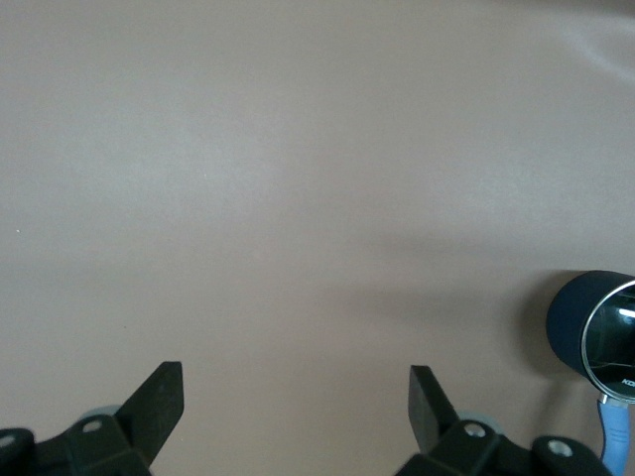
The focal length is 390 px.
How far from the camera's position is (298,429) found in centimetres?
59.1

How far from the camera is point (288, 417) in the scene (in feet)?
1.93

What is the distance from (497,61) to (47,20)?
24.86 inches

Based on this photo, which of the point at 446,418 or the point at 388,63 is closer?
the point at 446,418

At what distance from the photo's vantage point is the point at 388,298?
1.881ft

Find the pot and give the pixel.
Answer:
(594,336)

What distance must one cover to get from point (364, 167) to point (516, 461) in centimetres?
48.4

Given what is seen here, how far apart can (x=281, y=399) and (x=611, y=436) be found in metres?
0.46

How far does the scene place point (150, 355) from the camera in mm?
576

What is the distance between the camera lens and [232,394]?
584mm

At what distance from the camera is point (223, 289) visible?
56.8cm

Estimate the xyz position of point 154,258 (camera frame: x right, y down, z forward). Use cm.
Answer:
(-24.4, 2.4, 56.2)

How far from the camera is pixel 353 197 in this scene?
21.98 inches

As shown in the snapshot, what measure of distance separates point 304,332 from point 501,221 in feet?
1.10

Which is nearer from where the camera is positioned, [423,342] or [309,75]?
[309,75]

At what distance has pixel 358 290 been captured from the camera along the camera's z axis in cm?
57.1

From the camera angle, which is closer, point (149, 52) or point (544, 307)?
point (149, 52)

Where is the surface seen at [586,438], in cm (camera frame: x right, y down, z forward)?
(41.9, 31.0, 60.0)
